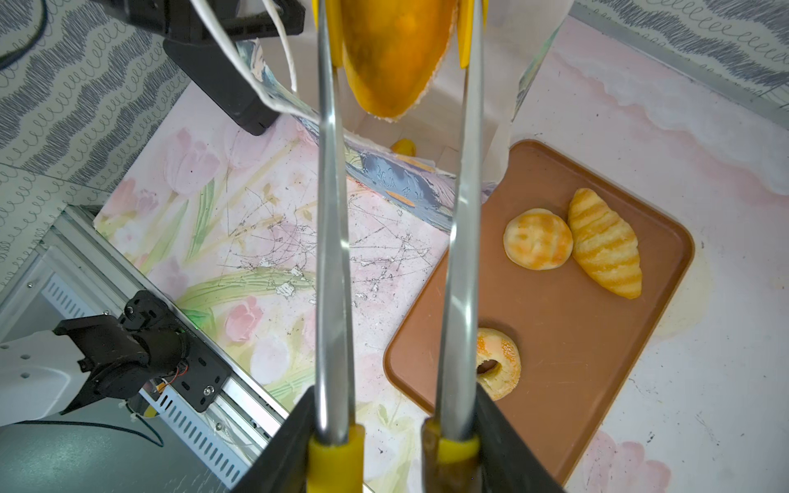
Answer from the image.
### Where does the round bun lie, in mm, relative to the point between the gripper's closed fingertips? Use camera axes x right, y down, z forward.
(181, -52, 247)

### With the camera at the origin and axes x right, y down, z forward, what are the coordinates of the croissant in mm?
(263, 3, 336)

